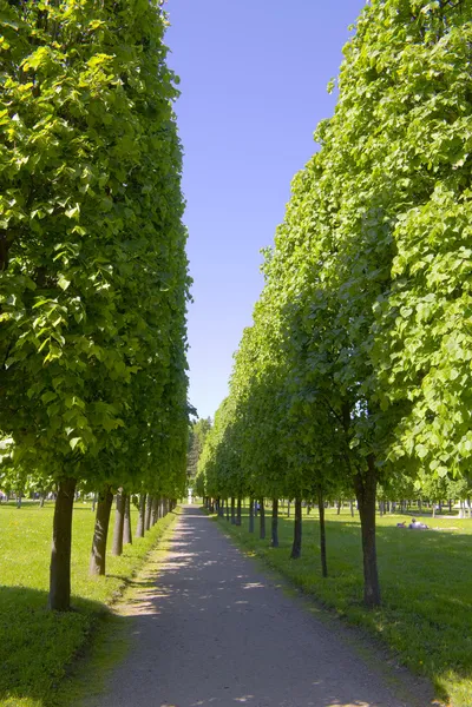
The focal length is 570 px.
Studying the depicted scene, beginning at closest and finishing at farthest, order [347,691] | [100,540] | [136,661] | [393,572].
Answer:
[347,691] → [136,661] → [100,540] → [393,572]

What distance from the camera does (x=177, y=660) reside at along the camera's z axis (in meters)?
8.73

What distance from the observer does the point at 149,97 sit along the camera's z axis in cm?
828

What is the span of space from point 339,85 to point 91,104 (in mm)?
6589

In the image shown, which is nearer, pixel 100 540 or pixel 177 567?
pixel 100 540

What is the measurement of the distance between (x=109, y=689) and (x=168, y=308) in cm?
557

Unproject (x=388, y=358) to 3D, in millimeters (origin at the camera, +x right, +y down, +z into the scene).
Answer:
(2025, 70, 7527)

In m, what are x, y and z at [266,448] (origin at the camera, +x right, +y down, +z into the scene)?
(1.05, 3.32, 19.86)

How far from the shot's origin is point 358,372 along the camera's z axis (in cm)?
894

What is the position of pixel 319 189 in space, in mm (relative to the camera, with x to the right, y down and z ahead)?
(1849, -3659, 12625)

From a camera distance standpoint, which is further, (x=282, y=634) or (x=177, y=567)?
(x=177, y=567)

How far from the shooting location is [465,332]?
589 centimetres

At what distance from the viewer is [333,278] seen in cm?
1153

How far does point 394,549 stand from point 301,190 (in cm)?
2048

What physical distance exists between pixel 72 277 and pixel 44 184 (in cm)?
128

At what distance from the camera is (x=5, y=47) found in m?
6.09

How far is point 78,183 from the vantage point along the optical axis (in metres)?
6.11

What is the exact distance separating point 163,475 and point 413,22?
424 inches

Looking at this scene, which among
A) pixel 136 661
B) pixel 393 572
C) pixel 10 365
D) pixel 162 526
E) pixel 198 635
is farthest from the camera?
pixel 162 526

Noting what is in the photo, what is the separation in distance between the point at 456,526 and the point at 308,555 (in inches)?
1590

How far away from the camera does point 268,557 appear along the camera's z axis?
22.7 metres

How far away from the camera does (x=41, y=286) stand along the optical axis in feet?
21.2
